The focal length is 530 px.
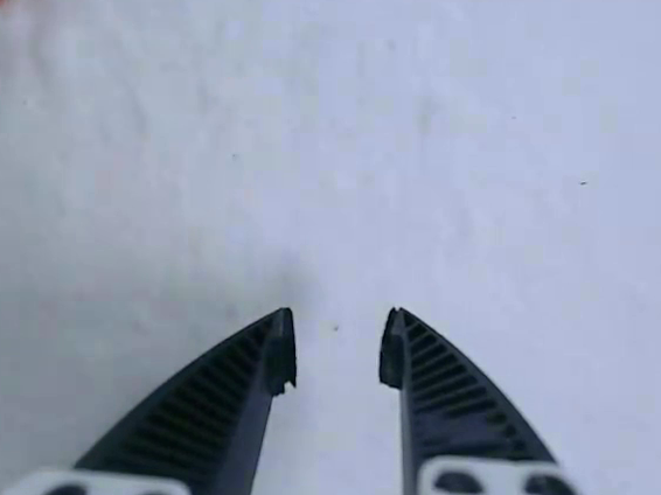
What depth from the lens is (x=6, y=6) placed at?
0.143 m

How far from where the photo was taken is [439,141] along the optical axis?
0.579 feet

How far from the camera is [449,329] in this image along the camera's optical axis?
171mm

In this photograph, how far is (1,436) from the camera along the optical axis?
133 millimetres

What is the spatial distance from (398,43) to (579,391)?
12.9cm

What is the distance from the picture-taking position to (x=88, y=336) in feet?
0.459

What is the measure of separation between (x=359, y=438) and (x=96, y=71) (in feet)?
0.429

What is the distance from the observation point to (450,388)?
10.0cm

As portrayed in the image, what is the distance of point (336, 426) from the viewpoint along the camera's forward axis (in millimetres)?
157

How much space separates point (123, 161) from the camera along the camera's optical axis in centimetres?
14.9

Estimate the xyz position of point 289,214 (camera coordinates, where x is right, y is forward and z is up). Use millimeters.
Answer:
(-13, 160, 10)

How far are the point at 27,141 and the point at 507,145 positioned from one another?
0.481 feet

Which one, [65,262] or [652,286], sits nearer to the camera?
[65,262]

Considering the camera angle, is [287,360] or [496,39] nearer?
[287,360]

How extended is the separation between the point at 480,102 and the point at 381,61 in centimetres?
3.7

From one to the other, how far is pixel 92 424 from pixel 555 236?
153 millimetres

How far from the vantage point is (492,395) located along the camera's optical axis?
0.323 feet

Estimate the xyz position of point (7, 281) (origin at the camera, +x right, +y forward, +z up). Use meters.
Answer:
(-0.085, 0.137, -0.009)

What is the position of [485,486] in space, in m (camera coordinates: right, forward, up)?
(0.022, 0.076, -0.034)

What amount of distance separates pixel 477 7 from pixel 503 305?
0.331ft
